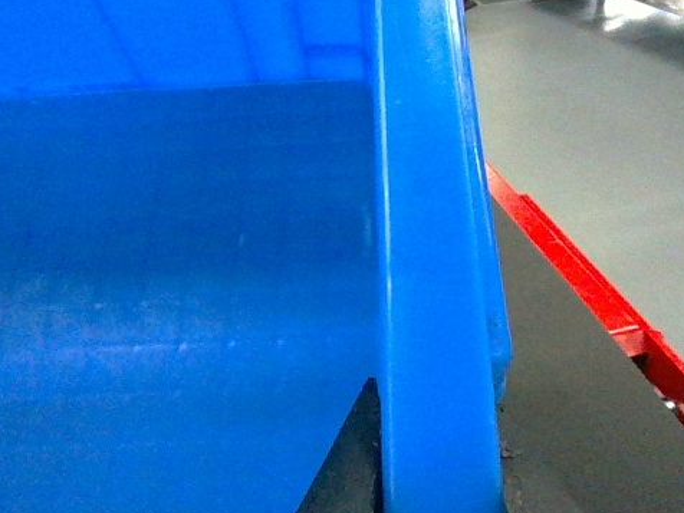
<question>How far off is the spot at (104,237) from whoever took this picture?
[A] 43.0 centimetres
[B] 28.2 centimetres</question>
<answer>B</answer>
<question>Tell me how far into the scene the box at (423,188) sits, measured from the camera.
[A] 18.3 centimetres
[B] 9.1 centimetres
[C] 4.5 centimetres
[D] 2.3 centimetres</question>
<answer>B</answer>
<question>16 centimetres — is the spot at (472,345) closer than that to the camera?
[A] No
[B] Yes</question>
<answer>B</answer>
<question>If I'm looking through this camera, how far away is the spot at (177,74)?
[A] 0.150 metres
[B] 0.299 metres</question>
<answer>B</answer>
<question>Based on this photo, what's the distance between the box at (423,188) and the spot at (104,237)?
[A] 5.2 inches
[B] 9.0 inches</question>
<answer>B</answer>
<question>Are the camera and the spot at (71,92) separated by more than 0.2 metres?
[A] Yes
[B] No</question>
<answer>A</answer>
